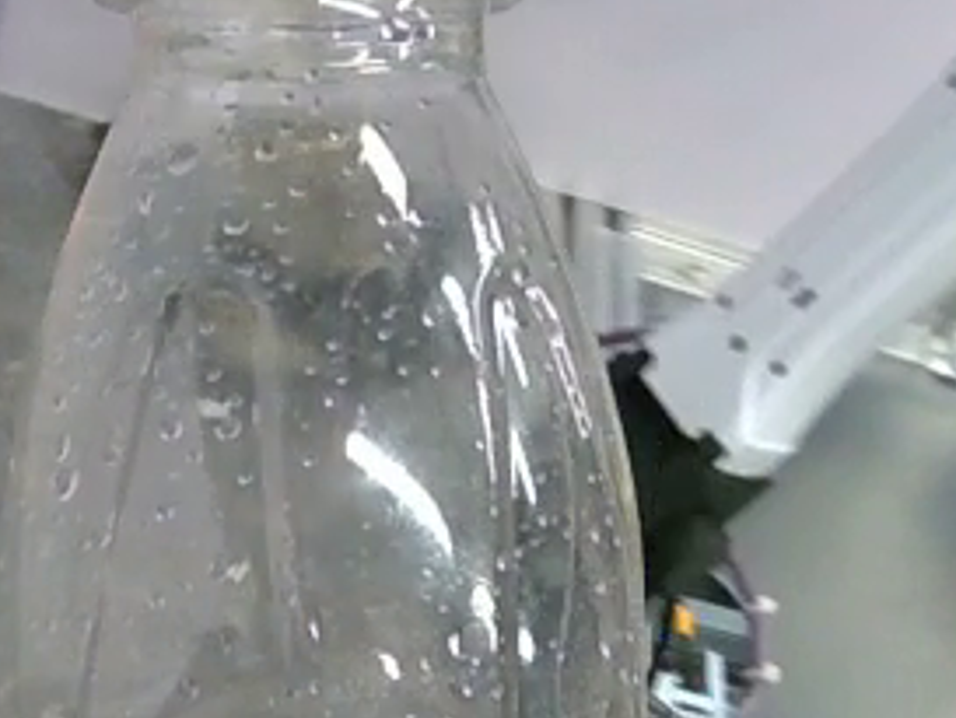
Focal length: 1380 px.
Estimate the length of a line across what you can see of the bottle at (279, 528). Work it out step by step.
True size: about 4.6 cm
Edges: (5, 528), (632, 528)
Apparent size = 632 - 5 = 627 px
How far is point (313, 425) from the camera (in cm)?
9.0
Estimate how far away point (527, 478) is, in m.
0.095
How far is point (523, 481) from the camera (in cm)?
9.5
